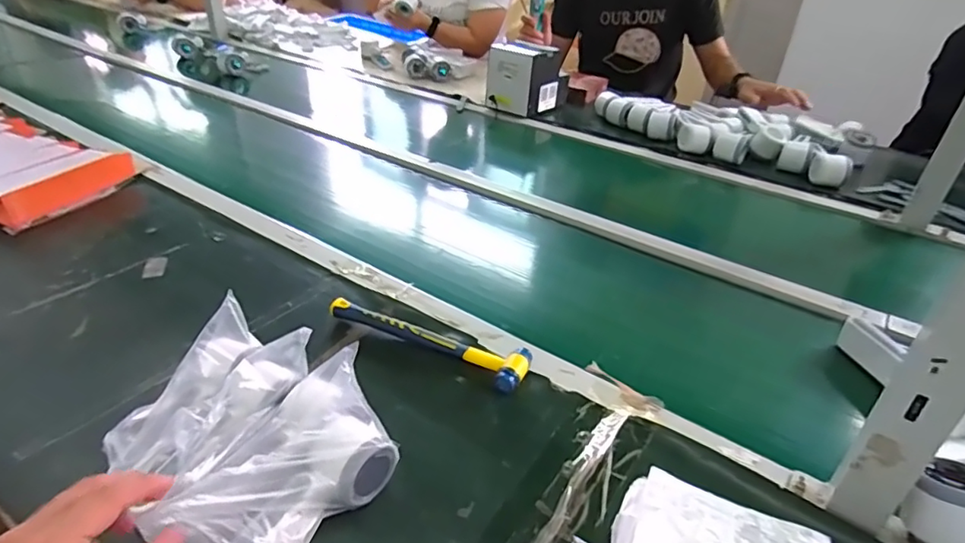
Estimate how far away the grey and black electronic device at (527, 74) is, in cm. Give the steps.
Edges: (522, 41), (522, 117)
True size across the view ≈ 18.4 cm
Size in pixels = 117 - 41 = 76 px
Focal length ≈ 560 px
Depth = focal length · true size / size in pixels = 560 · 18.4 / 76 = 135.6 cm
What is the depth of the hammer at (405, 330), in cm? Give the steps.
Edges: (330, 312), (530, 368)
True size across the view ≈ 23.8 cm
Size in pixels = √((530 - 330)² + (368 - 312)²) = 208 px
Depth = focal length · true size / size in pixels = 560 · 23.8 / 208 = 64.1 cm
